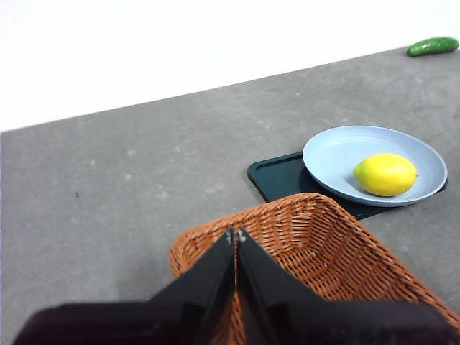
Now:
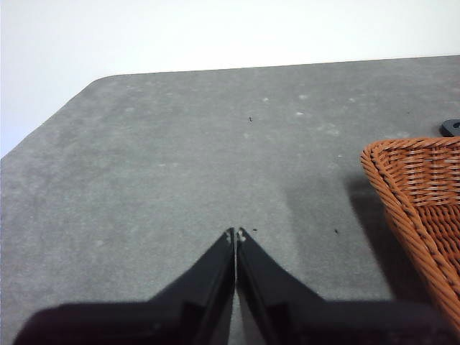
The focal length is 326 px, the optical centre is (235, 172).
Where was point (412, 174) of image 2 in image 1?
hidden
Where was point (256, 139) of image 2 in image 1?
[84, 222]
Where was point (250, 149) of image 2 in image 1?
[79, 238]
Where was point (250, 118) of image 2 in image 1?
[77, 194]
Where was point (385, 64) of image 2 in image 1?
[205, 97]
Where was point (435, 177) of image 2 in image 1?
hidden
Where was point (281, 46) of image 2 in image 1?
[101, 92]
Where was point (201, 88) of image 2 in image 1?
[17, 158]
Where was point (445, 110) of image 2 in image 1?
[252, 148]
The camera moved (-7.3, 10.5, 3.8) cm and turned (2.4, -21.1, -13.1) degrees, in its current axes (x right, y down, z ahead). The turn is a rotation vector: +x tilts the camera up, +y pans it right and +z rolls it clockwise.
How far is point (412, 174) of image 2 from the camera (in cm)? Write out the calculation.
In image 1: hidden, so can't triangulate
Depth by eye ≈ 29.5 cm
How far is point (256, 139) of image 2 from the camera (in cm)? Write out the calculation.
In image 1: (84, 222)
Lens distortion: small
Without the rotation = (84, 222) rotated by (-2.4, 21.1, 13.1) degrees = (204, 211)
Disparity in y = 211 - 139 = 72 px
Pixels from centre = 211 - 172 = 39 px
Depth = (focal length · move down - pixels from centre · move ahead) / disparity = (326 · 10.5 - 39 · 3.8) / 72 = (3423 - 148.2) / 72 = 3274.8 / 72 = 45.5 cm
